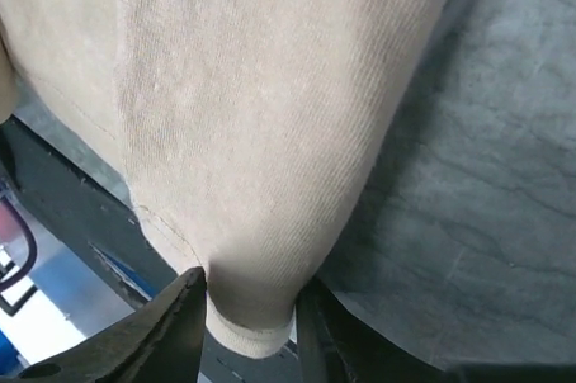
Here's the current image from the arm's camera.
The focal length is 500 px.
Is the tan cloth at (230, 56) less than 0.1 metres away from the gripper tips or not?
yes
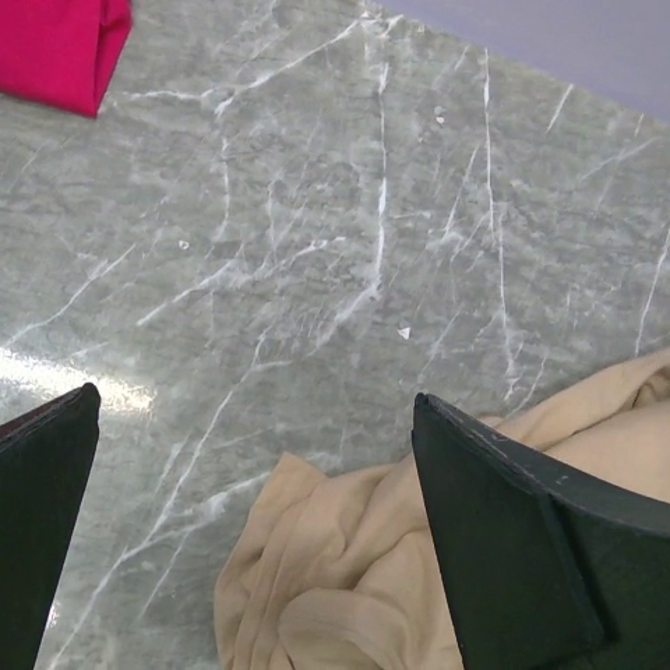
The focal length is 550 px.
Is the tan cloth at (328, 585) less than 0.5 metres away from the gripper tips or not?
yes
